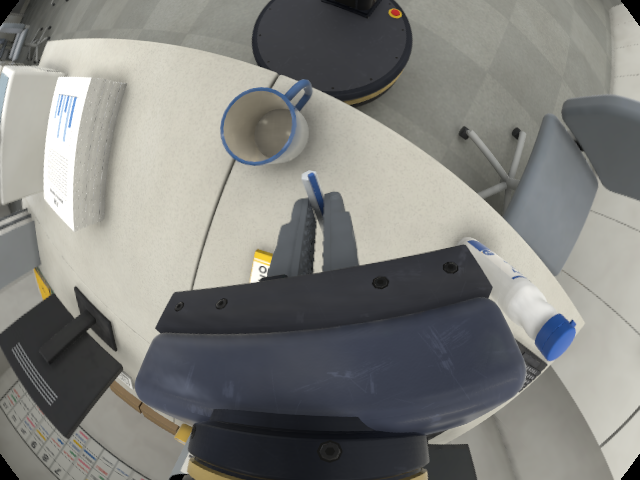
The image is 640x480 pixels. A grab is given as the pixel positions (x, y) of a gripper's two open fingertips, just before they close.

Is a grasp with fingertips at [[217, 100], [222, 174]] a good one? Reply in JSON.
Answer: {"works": false, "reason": "misses"}

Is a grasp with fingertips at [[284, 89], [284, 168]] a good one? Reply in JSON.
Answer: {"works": true}

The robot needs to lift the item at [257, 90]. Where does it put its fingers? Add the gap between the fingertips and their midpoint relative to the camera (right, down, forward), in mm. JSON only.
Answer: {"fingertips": [[282, 101], [285, 166]], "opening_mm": 90, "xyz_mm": [-48, -139, 280]}

